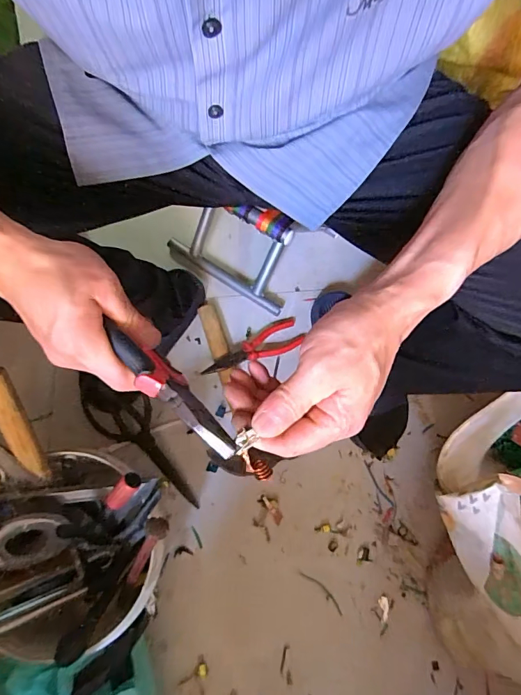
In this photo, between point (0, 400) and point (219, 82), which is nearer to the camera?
point (219, 82)

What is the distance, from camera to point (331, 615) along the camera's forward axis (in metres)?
0.618

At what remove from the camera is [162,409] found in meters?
0.676

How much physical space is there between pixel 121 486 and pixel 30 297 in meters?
0.263

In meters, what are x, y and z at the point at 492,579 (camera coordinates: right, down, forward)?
(0.248, 0.248, 0.455)

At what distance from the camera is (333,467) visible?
68.8cm

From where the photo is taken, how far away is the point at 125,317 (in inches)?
12.15

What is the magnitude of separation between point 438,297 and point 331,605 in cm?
52.8

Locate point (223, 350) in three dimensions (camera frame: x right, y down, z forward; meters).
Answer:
(-0.063, 0.005, 0.737)

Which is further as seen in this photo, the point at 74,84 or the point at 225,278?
the point at 225,278

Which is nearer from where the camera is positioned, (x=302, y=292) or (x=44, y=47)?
(x=44, y=47)

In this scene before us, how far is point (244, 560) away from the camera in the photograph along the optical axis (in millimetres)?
645

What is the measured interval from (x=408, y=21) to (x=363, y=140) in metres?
0.161

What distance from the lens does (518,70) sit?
538 mm

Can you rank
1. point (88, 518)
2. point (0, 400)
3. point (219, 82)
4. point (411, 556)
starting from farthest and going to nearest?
1. point (411, 556)
2. point (88, 518)
3. point (0, 400)
4. point (219, 82)

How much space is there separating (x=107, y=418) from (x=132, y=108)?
0.450 metres

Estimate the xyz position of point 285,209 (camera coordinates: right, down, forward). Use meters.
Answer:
(0.025, -0.142, 0.437)

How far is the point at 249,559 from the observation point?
2.116 feet

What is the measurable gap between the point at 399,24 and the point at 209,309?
56.3cm

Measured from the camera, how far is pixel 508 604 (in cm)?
43.5

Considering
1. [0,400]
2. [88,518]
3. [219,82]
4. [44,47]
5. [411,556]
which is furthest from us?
[411,556]

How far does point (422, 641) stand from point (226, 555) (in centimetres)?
30.7

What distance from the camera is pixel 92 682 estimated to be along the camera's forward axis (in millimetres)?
464
